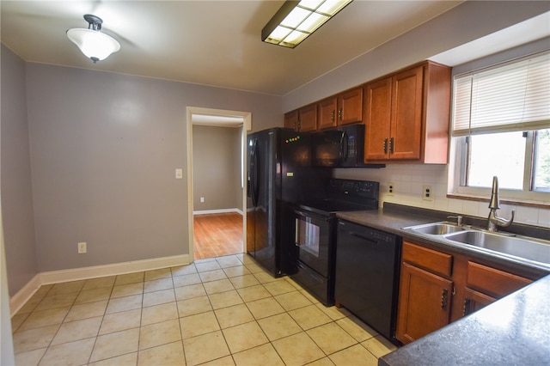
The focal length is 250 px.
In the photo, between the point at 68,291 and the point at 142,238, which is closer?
the point at 68,291

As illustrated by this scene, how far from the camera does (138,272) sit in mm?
3078

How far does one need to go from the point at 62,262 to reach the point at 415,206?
3.73 meters

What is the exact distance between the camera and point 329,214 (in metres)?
2.26

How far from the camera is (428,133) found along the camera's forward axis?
6.30 feet

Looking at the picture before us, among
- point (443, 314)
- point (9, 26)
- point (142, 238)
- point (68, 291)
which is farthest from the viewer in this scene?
point (142, 238)

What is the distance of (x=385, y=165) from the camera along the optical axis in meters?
2.54

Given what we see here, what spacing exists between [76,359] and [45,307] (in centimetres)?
98

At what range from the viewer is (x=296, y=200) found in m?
2.94

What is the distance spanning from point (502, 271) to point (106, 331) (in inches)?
105

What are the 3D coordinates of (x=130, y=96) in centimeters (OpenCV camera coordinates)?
(-172, -102, 299)

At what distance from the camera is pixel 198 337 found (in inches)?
76.0

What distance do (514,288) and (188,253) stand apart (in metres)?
3.19

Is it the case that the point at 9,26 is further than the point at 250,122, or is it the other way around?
the point at 250,122

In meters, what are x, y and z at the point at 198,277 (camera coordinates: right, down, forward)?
(-0.90, 1.11, 2.95)

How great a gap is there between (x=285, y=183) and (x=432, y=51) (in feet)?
5.74

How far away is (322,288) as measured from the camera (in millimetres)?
2383

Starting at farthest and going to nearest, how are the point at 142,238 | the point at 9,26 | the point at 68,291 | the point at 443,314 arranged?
1. the point at 142,238
2. the point at 68,291
3. the point at 9,26
4. the point at 443,314

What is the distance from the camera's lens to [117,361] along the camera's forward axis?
1.69 meters

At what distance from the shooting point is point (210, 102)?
3398mm

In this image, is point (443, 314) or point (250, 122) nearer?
point (443, 314)

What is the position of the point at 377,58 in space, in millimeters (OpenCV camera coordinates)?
(905, -1094, 2219)

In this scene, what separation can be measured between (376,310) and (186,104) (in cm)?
307
